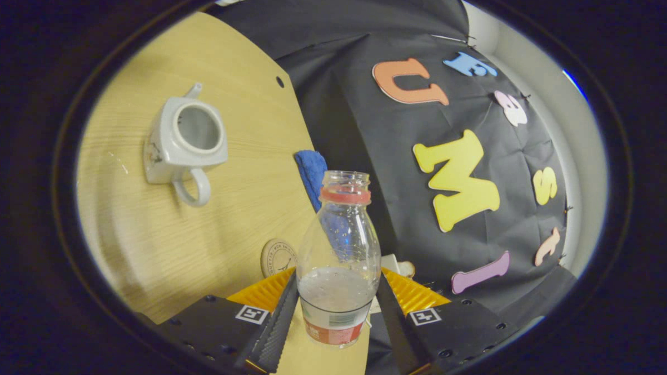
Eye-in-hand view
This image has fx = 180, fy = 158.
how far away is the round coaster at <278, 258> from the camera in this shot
9.2 inches
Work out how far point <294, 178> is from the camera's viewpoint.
17.2 inches
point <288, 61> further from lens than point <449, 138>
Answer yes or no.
yes
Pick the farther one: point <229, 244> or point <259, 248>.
point <259, 248>
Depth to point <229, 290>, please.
5.3 inches
